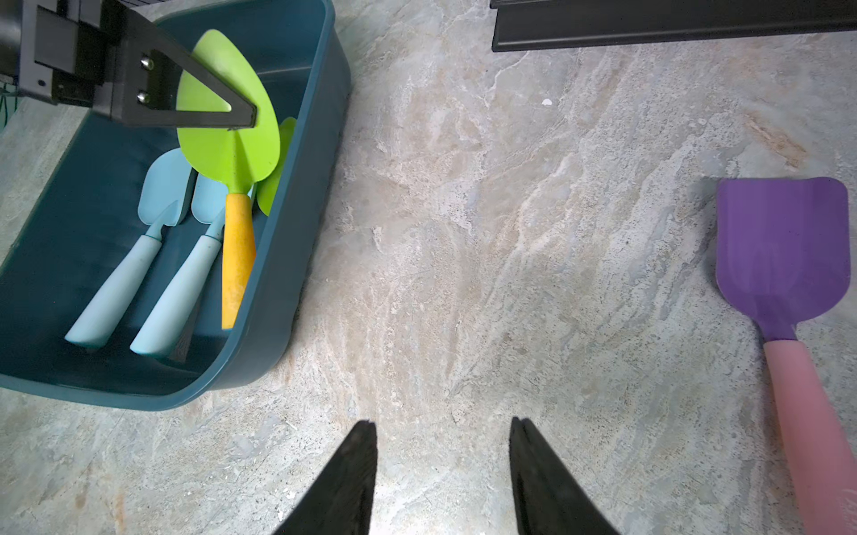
> What's the left-right and up-down distance between where the gripper is pointing and the glossy green shovel near (232, 148)?
17.1 centimeters to the left, then 5.8 centimeters up
> Suppose you drive the end effector forward by 40 centimeters. Would you still come up short of the glossy green shovel near (232, 148)? (yes/no)
no
